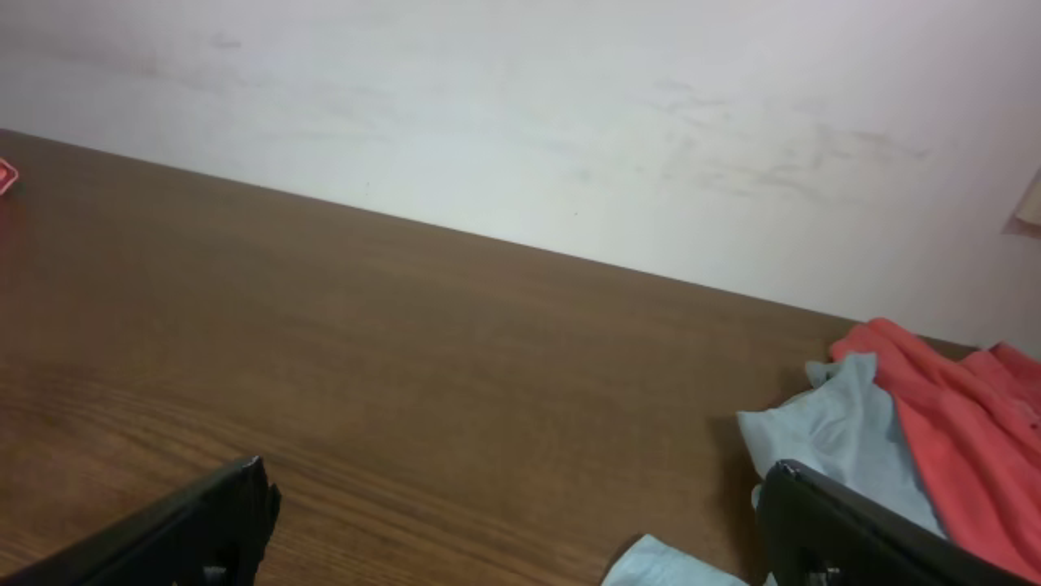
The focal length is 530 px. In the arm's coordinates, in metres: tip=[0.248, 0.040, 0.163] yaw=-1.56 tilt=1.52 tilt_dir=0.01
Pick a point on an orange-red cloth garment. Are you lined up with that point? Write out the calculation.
Orange-red cloth garment: at (970, 401)
Where the gripper would land if lowered vertically: below the image
Error right in the image ≈ 0.349 m
Error up in the image ≈ 0.237 m
Image right, in the arm's axes = (cos(yaw), sin(yaw)) = (cos(-1.56), sin(-1.56)) = (0.011, -1.000)
Image up, in the arm's axes = (-sin(yaw), cos(yaw)) = (1.000, 0.011)
Move = error right × image right + error up × image up = 0.349 × (0.011, -1.000) + 0.237 × (1.000, 0.011) = (0.241, -0.346) m
Target = tip + move = (0.248, 0.040) + (0.241, -0.346) = (0.489, -0.306) m
Distance to move = √(0.241² + (-0.346)²) = 0.422 m
Lined up (within 0.02 m)? 0.422 ≥ 0.02, so no
